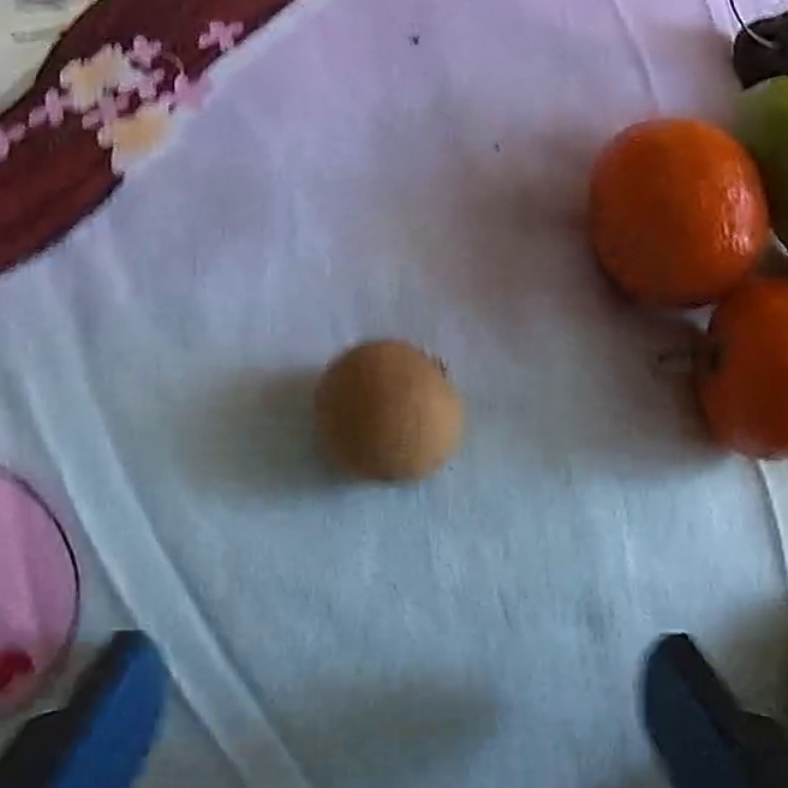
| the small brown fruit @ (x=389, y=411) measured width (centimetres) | 2.4 |
